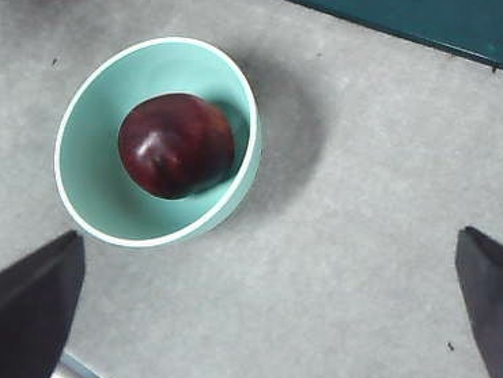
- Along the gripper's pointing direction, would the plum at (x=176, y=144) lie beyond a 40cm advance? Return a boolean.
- False
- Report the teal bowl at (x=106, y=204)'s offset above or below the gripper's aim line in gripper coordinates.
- Down 10.7cm.
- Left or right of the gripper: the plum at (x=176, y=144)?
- Left.
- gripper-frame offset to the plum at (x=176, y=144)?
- Left 5.1cm, then down 6.7cm, then forward 19.1cm.
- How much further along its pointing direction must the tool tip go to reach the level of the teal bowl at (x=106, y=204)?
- 19.7cm.
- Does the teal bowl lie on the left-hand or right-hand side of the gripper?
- Left.
